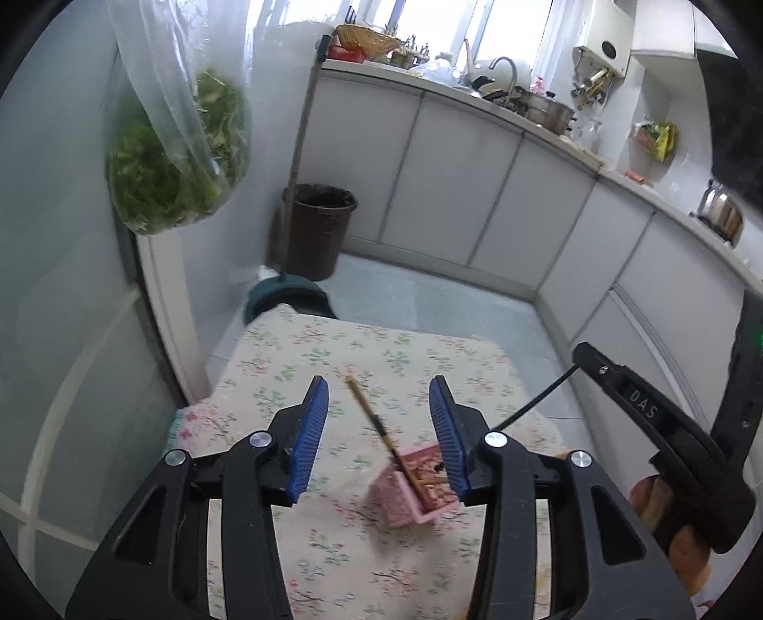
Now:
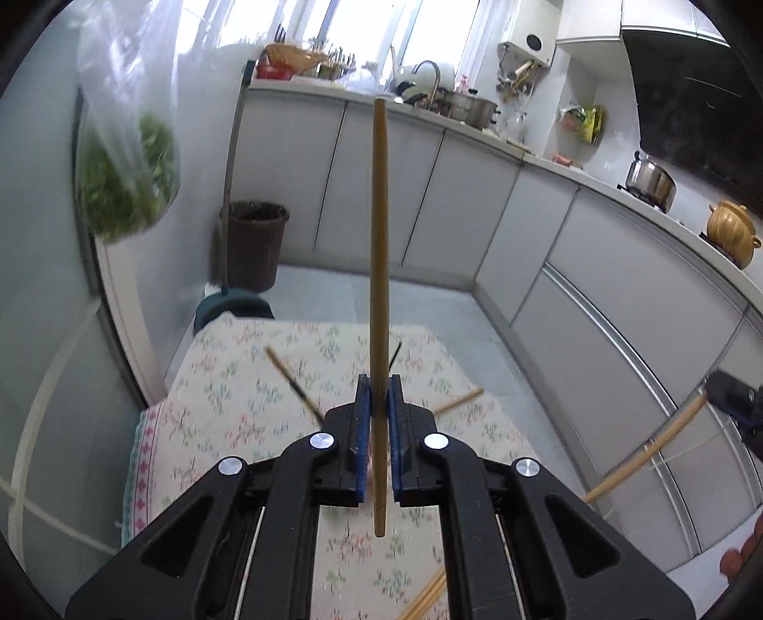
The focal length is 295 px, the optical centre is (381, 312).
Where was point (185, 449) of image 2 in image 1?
hidden
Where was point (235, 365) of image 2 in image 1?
[291, 369]
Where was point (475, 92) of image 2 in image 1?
[552, 95]
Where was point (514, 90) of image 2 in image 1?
[588, 98]
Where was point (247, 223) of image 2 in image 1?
[312, 208]
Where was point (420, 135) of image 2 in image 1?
[498, 134]
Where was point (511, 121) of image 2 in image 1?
[586, 130]
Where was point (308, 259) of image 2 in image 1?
[371, 251]
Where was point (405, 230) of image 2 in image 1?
[474, 232]
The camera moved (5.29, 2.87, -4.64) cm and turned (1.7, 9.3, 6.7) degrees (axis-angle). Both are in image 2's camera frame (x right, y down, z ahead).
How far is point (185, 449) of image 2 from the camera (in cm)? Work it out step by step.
In image 1: hidden, so can't triangulate
Depth: about 30.0 cm
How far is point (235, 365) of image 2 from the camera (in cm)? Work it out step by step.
In image 1: (291, 369)
Lens distortion: too large to triangulate
Depth: about 43.7 cm
